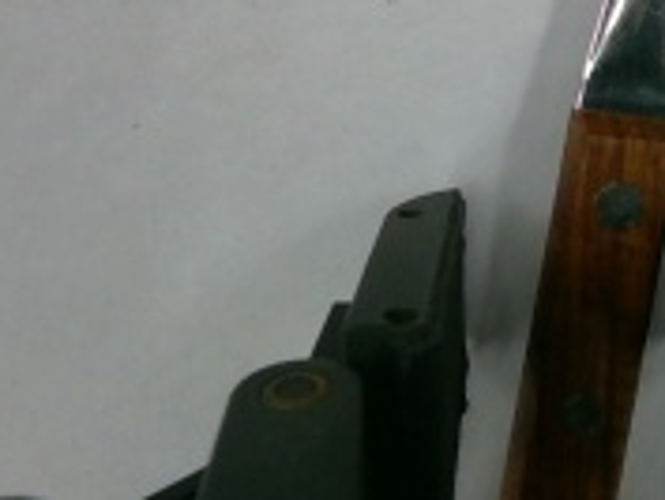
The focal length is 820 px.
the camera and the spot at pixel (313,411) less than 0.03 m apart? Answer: no
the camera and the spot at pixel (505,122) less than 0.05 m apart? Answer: no
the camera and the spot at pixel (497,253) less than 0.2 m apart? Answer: yes
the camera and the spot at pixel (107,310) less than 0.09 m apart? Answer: no
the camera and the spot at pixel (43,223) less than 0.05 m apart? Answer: no
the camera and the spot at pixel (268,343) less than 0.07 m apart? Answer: no
